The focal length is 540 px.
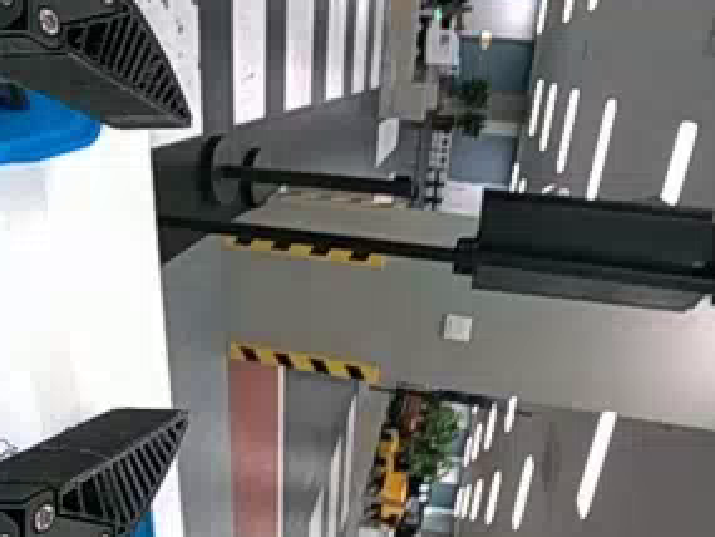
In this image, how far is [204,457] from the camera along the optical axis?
2.790 metres

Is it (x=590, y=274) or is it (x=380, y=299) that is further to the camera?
(x=380, y=299)

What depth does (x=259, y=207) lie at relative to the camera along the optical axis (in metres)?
3.003

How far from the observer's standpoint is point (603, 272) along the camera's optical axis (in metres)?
1.585

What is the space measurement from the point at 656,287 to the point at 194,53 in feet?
6.097

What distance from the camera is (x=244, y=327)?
9.173 ft

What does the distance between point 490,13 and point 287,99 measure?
416.74 inches

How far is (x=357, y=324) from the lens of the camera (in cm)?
266.1

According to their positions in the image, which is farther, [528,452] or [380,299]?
[528,452]

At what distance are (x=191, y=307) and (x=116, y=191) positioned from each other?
1.924 meters

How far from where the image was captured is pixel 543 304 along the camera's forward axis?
7.963 feet

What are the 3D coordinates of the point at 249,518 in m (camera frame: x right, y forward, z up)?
(-0.718, 3.647, -1.672)

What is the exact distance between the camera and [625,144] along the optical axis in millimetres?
5331

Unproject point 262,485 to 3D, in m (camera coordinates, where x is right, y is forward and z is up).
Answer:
(-0.670, 3.856, -1.535)

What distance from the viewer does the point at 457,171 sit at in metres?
13.121

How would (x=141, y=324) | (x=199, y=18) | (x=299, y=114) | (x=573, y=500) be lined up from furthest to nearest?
(x=573, y=500) → (x=299, y=114) → (x=199, y=18) → (x=141, y=324)

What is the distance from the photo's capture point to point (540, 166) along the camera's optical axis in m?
9.754

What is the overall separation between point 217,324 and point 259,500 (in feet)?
5.701

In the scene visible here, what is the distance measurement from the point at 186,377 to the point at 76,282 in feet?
6.734

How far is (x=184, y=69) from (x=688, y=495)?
358.4 centimetres

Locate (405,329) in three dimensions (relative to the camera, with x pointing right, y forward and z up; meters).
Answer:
(0.232, 2.616, -0.297)

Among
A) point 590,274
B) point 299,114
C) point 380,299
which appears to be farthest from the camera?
point 299,114

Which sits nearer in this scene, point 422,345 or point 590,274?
point 590,274
